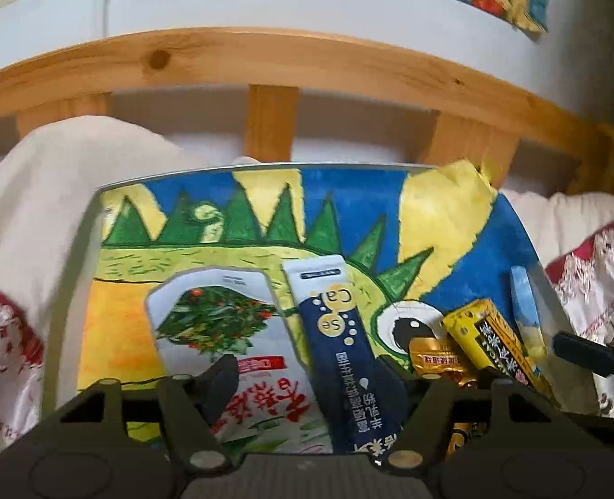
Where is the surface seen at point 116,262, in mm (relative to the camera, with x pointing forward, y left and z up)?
(234, 149, -7)

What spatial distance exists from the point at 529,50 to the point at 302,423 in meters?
0.499

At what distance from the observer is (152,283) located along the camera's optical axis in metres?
0.226

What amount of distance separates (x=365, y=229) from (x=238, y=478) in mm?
240

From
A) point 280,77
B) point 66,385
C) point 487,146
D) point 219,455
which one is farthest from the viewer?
point 487,146

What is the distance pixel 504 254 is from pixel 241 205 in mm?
225

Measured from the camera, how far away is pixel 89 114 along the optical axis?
262 millimetres

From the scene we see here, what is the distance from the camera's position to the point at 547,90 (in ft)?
1.158

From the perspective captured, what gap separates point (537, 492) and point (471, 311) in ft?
0.618

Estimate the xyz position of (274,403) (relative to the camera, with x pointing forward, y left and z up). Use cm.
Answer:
(16.4, 1.7, -8.1)

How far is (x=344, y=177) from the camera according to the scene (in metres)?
0.284

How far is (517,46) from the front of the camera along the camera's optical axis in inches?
12.52

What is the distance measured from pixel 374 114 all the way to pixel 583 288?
26.9 centimetres

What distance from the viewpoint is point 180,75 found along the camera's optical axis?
26.1cm

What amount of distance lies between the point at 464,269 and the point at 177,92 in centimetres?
30.2

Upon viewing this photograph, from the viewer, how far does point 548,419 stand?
0.059 m

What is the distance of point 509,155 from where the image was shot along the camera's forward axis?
341mm

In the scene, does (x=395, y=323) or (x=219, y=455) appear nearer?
(x=219, y=455)

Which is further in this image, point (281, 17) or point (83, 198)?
point (281, 17)

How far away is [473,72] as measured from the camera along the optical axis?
0.926 ft

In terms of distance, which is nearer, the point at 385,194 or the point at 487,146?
the point at 385,194

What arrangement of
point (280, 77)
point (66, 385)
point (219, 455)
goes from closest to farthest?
point (219, 455)
point (66, 385)
point (280, 77)

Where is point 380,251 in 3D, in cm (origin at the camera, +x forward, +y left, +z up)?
(26.4, -5.8, -0.1)
